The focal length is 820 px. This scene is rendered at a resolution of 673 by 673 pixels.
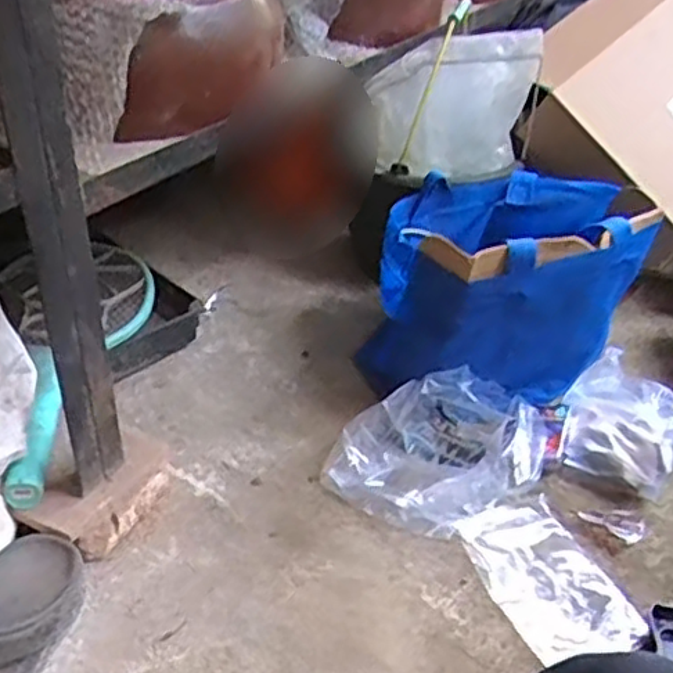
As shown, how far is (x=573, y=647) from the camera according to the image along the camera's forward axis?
0.721m

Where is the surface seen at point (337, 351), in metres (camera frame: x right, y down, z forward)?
(0.001, 0.019, 1.071)

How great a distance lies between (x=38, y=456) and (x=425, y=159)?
1.996 ft

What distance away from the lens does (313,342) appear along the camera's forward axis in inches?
42.48

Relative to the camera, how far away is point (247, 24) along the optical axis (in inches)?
32.19

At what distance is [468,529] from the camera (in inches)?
32.19

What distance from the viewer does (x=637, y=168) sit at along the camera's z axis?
1552mm

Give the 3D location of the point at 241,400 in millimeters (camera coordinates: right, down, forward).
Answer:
(-114, 78, 983)

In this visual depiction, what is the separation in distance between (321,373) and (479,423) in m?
0.220

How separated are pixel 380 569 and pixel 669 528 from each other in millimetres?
314

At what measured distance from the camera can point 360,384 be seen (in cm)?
100.5

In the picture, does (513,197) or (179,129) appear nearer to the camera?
(179,129)

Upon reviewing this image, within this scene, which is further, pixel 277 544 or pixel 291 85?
pixel 291 85

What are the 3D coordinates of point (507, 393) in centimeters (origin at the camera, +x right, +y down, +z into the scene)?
(18.8, 6.3, 89.9)

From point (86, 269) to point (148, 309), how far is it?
365mm

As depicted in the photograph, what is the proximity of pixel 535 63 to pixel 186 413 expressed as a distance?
1.972ft

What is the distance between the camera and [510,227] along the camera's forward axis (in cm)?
104.1

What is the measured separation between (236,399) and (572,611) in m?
0.449

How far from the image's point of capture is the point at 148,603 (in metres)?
0.747

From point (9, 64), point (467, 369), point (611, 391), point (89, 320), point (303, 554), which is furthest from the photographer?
point (611, 391)

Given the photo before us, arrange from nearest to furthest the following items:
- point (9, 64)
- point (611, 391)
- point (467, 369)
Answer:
point (9, 64) → point (467, 369) → point (611, 391)

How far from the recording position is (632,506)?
2.817ft

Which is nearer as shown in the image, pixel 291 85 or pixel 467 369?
pixel 467 369
